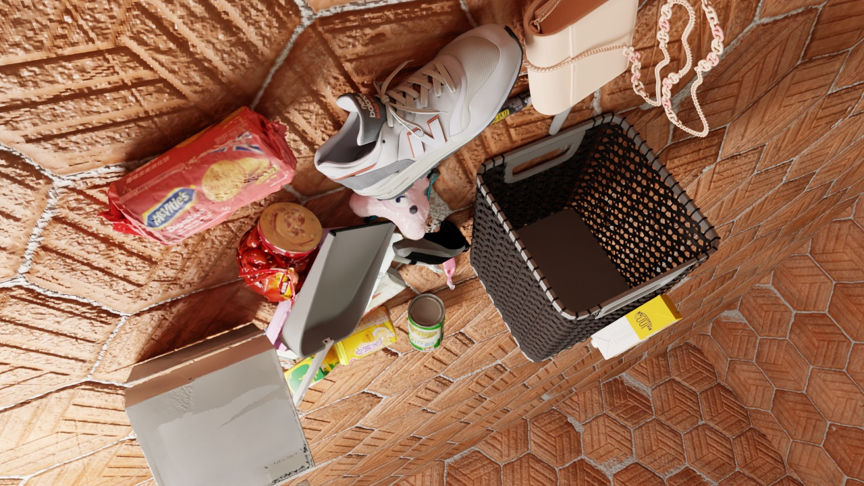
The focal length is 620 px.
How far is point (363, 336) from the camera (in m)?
1.001
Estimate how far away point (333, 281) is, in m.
0.825
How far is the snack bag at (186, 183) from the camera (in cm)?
56.1
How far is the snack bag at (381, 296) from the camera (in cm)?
95.3
